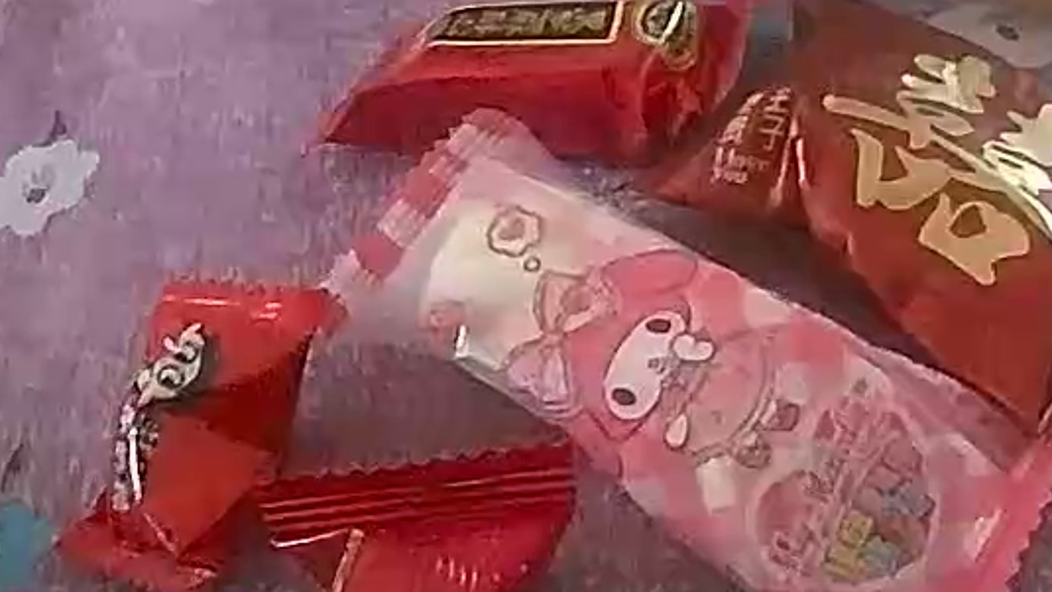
Which direction, left or right, must x grow across the image so that the smaller red candy at (199,423) gets a larger x than the pink packet at (720,404)?
left
If the pink packet at (720,404) stays put and the smaller red candy at (199,423) is nudged sideways toward it, is the smaller red candy at (199,423) nudged left or right?
right
